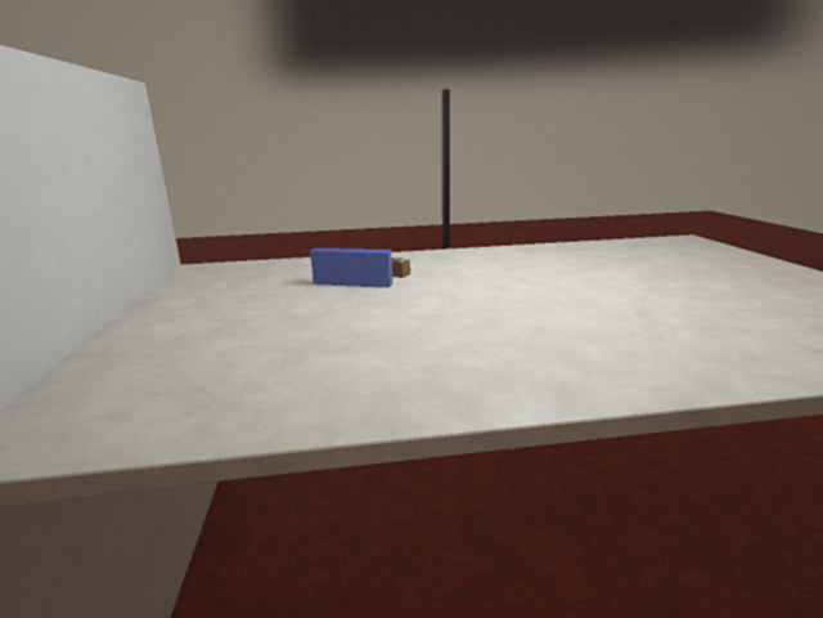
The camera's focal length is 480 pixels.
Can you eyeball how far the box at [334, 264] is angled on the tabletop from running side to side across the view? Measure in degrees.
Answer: 13
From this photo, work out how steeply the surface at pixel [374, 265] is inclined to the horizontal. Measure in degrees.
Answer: 90
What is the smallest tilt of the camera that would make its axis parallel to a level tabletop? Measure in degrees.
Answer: 20
